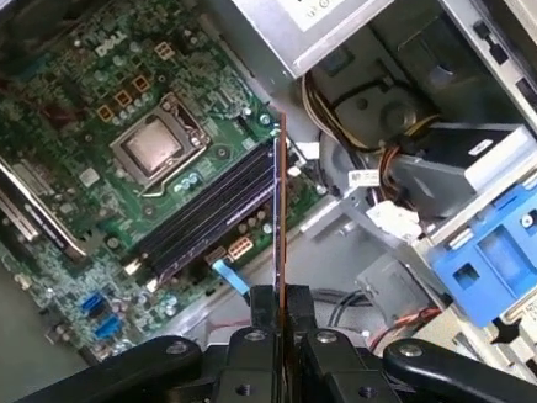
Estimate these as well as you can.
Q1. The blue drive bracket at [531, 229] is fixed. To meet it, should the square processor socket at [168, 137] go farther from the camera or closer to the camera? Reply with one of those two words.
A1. Closer

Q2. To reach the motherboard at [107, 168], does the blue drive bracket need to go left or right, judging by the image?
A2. Left

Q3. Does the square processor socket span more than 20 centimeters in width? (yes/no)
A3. No

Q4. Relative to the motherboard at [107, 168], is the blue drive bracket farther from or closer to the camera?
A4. Closer

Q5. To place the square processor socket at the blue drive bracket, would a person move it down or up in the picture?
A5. Down

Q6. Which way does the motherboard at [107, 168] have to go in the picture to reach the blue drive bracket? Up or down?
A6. Down

